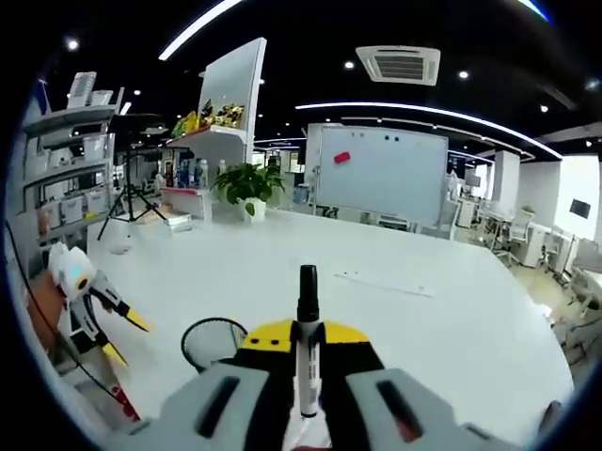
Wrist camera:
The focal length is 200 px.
### Which object has the greater depth, the spot at pixel (x=426, y=294) or the spot at pixel (x=340, y=113)?
The spot at pixel (x=340, y=113).

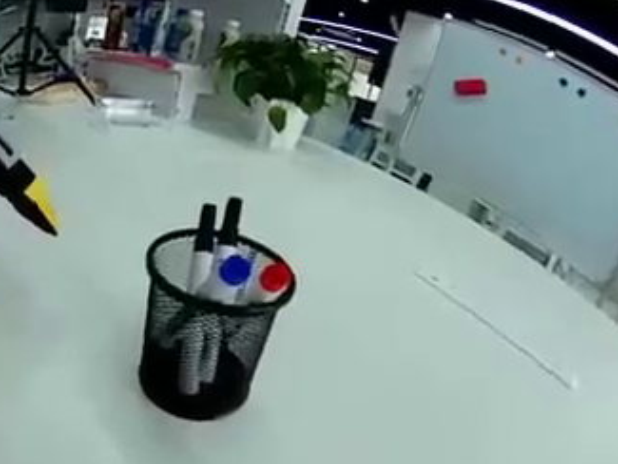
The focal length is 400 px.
### Which object has the greater depth, the spot at pixel (x=0, y=105) or the spot at pixel (x=329, y=440)?
The spot at pixel (x=0, y=105).

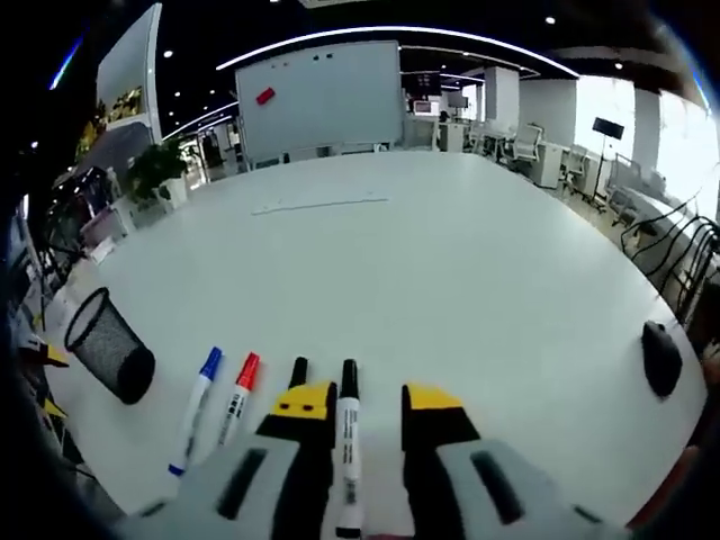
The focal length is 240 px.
### Which object has the greater depth, the spot at pixel (x=269, y=237) or the spot at pixel (x=322, y=374)?
The spot at pixel (x=269, y=237).

